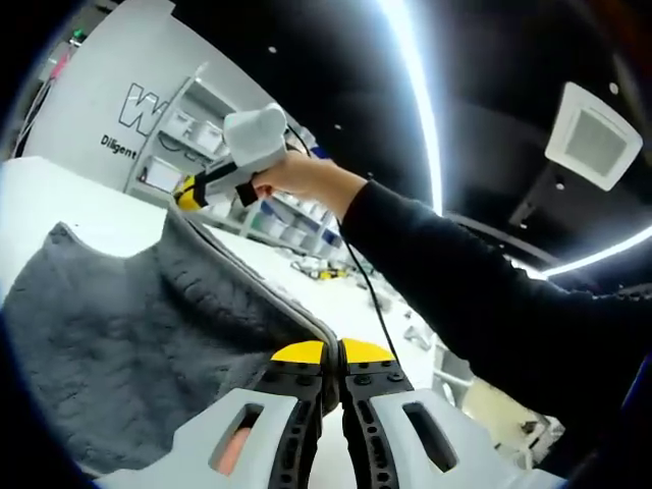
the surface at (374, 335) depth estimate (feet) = 1.9
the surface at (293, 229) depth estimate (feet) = 11.3
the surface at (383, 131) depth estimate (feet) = 9.5
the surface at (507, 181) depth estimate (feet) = 7.7
